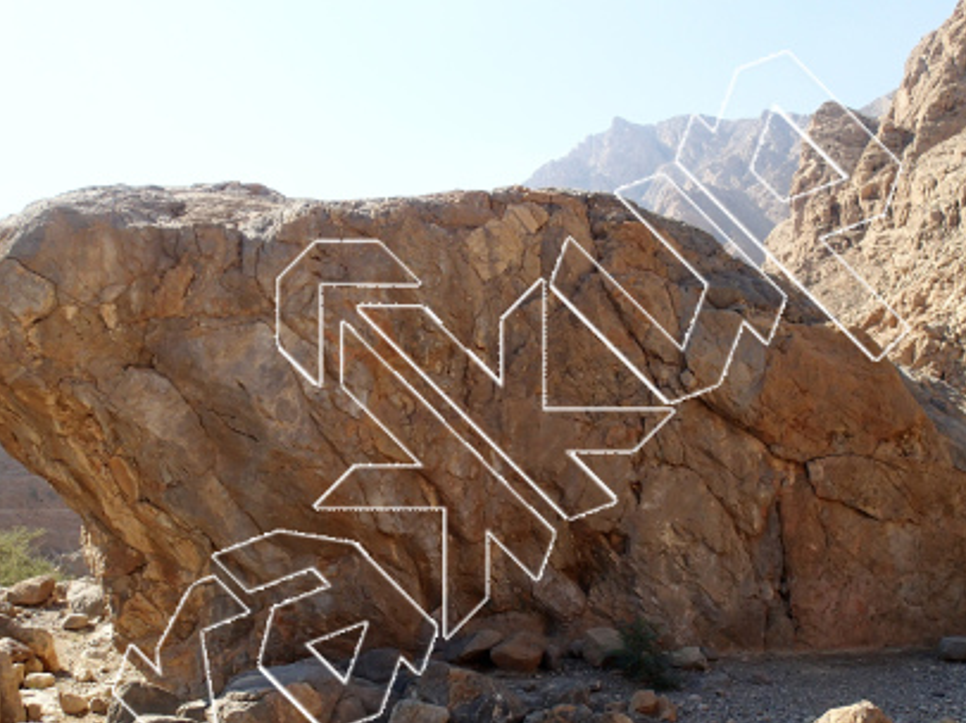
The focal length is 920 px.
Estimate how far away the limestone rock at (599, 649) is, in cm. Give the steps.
Edge pixels: (580, 646), (623, 646)
Physical size ≈ 33.2 cm
Apparent size = 623 - 580 = 43 px
Distance from the camera = focal length · physical size / apparent size = 920 · 33.2 / 43 = 710.3 cm
